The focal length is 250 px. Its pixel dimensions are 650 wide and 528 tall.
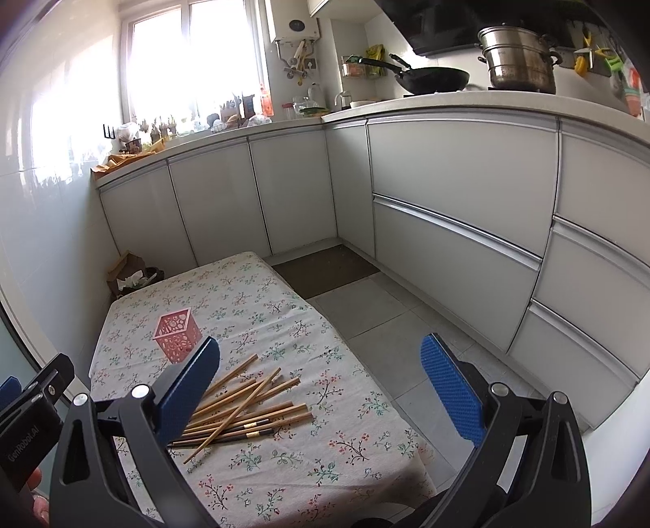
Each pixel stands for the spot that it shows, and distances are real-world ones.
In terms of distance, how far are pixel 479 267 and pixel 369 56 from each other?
4.943 ft

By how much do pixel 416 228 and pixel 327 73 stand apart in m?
1.336

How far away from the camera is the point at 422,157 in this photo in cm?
67.3

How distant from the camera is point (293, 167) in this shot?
118.6 cm

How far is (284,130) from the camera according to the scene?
3.561 feet

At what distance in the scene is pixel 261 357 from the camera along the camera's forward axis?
0.441 m

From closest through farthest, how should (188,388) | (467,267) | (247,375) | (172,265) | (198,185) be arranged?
(188,388)
(247,375)
(467,267)
(198,185)
(172,265)

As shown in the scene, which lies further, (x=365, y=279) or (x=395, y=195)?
(x=365, y=279)

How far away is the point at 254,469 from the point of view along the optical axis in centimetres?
25.0

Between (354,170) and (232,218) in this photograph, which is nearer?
(354,170)

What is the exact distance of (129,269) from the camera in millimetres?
877

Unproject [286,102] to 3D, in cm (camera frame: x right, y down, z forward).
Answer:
(-23.8, -116.0, 145.7)

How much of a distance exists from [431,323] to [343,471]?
0.738 meters

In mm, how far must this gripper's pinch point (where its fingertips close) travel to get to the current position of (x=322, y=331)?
364

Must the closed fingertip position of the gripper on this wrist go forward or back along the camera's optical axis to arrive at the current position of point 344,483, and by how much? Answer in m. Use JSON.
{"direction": "forward", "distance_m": 0.095}

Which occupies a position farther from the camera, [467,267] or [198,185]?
[198,185]

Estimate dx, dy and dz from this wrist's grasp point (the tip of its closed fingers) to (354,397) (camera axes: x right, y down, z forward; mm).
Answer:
(49, 157, 214)

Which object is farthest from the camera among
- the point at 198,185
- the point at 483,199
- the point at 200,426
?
the point at 198,185

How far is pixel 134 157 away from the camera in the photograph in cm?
83.7

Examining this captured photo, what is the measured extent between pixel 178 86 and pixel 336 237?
1.583 metres

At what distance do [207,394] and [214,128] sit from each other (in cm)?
149.2

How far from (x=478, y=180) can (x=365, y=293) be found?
2.281 ft

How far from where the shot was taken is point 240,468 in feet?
0.819

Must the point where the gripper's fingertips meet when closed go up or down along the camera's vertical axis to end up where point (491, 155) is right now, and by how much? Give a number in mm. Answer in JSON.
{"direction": "up", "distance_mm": 310}

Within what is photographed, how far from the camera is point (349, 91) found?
1253 mm

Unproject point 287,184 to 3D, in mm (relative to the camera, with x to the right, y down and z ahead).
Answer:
(-167, -430, 1213)

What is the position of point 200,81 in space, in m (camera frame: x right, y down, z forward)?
(-0.852, -1.331, 1.249)
